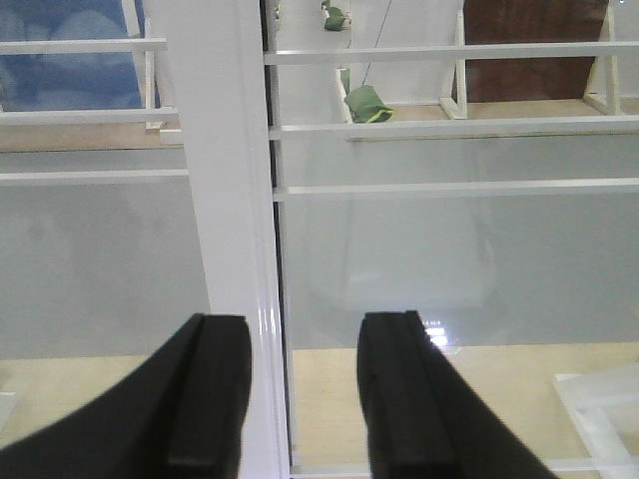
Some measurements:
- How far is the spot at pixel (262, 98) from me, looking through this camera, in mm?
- Looks like 421 mm.
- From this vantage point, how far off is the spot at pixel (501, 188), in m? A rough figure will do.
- Its depth is about 0.49 m.
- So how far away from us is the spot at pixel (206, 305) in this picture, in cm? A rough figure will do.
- That's 57 cm.
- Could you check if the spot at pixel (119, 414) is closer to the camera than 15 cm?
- yes
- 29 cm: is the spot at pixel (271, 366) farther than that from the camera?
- yes
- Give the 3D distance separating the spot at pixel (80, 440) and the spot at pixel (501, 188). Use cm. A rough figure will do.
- They're about 48 cm apart.
